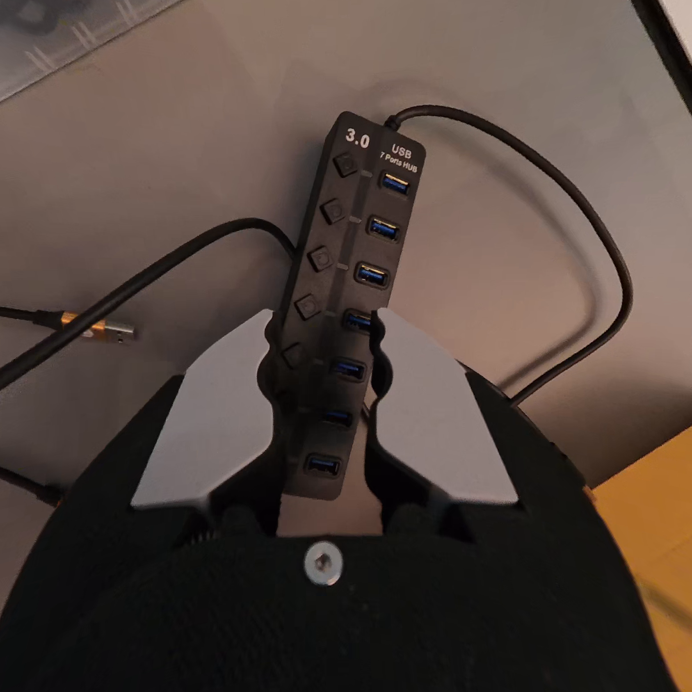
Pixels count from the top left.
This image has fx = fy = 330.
Along the camera's viewing axis, point (x=523, y=194) is 7 in out.
The camera depth at point (x=287, y=1) is 6 in.
The distance between the lens and the black hub seen at (x=355, y=279) is 6 in.
Point (x=374, y=39) has a depth from the camera of 7 in.
Straight-line distance, the black hub seen at (x=355, y=279) to point (x=560, y=372): 5 in.
Along the camera's viewing axis, point (x=400, y=230) is 6 in out.
The camera's distance to point (x=560, y=372) comes out to 7 in.
